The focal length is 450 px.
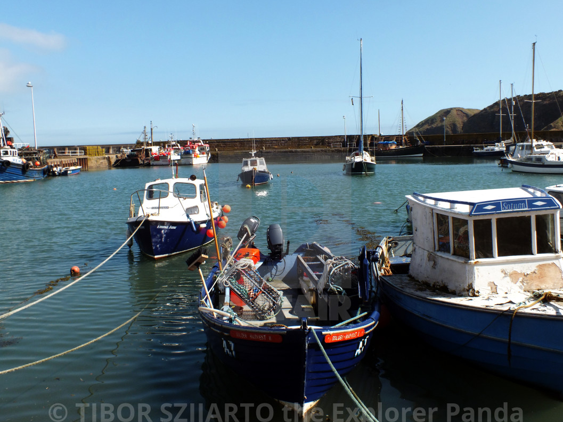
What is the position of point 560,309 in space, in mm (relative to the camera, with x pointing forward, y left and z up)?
(6676, -4187, -1482)

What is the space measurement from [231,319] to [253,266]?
177 cm

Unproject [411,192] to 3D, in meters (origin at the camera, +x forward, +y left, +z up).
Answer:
(33.97, -9.92, 1.42)

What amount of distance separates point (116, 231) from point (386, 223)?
1275 centimetres

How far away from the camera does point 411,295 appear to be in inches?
330

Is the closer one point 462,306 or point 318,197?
point 462,306

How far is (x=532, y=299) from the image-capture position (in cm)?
723

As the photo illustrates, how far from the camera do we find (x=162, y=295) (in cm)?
1214

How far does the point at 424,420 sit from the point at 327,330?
2124 millimetres

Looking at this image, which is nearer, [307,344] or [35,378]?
[307,344]

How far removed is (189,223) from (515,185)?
29959 millimetres

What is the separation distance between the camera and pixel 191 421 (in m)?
6.79

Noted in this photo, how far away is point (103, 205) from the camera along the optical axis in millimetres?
30469

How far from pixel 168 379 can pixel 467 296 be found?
543cm

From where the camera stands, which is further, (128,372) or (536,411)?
(128,372)

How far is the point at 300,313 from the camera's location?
8.45 metres

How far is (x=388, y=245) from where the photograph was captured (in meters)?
12.9

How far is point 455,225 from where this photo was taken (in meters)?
8.15

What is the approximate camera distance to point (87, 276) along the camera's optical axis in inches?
543

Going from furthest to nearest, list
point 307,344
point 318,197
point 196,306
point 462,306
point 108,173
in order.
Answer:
point 108,173 > point 318,197 > point 196,306 > point 462,306 > point 307,344

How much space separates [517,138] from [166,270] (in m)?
77.4

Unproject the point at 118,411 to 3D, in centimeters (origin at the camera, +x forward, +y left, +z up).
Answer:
(700, 254, -313)

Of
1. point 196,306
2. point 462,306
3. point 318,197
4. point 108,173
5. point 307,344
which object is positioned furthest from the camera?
point 108,173
